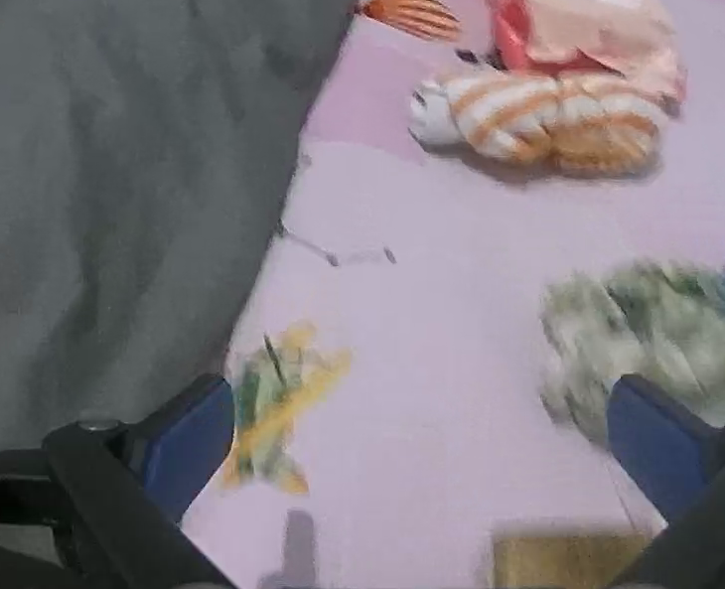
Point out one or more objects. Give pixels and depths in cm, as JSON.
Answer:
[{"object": "rolled orange-and-white striped cloth", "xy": [542, 118], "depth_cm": 34.4}, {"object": "pink wipes pack", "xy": [572, 2], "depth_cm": 39.7}, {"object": "crumpled green-and-white cloth", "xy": [652, 342], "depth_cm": 24.7}, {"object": "lilac bedsheet", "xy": [465, 231], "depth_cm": 32.8}]

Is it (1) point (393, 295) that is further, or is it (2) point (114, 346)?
(1) point (393, 295)

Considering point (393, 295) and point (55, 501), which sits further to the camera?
point (393, 295)

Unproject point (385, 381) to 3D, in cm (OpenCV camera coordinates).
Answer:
(0.8, 3.2, 27.0)

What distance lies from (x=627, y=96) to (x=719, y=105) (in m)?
0.13

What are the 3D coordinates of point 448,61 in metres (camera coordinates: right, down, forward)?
(0.050, -0.139, 0.425)

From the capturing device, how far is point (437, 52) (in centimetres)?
42.8

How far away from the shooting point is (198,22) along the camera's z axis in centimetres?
31.9

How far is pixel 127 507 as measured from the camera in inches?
3.22

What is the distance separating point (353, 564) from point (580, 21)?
1.058ft

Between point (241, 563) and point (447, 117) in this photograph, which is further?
point (447, 117)

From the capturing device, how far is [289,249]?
306 millimetres

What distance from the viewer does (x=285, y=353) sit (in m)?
0.27

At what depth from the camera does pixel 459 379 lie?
274mm

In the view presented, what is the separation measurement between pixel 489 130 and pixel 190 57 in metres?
0.14

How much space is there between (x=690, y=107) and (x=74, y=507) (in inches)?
17.41

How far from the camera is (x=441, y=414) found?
0.26 metres

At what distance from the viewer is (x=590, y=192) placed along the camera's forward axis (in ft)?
1.18
